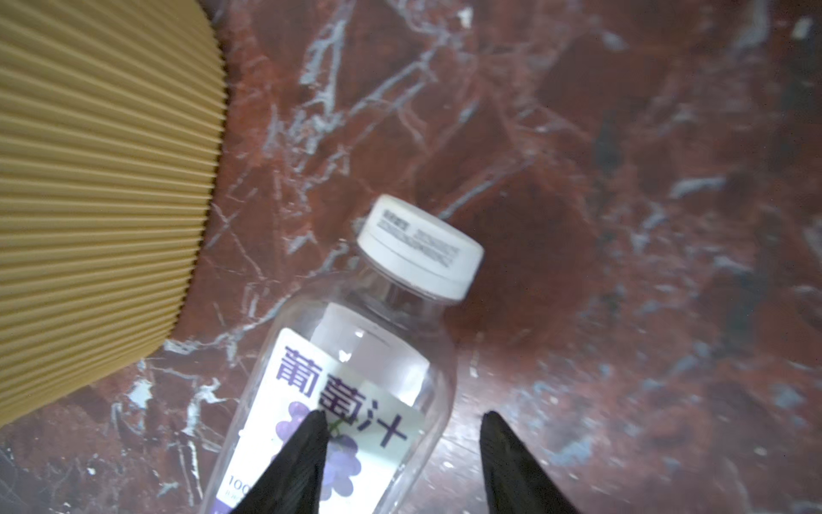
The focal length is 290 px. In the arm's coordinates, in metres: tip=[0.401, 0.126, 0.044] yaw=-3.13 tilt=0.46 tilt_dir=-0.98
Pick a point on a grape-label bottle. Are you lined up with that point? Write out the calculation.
Grape-label bottle: at (358, 359)
Going straight down, the gripper lands at: (397, 424)
Offset right in the picture ≈ -0.009 m
Offset up in the picture ≈ 0.023 m
Picture right, in the arm's axes = (cos(yaw), sin(yaw)) = (cos(-3.13), sin(-3.13)) = (-1.000, -0.012)
Picture up, in the arm's axes = (-sin(yaw), cos(yaw)) = (0.012, -1.000)
Move = offset right · picture right + offset up · picture up = -0.009 · (-1.000, -0.012) + 0.023 · (0.012, -1.000) = (0.009, -0.023) m
Goal = tip + move = (0.401, 0.126) + (0.009, -0.023) = (0.410, 0.103) m
Distance to move = √(0.009² + (-0.023)²) = 0.025 m
Lined up (within 0.02 m)? 0.025 ≥ 0.02, so no
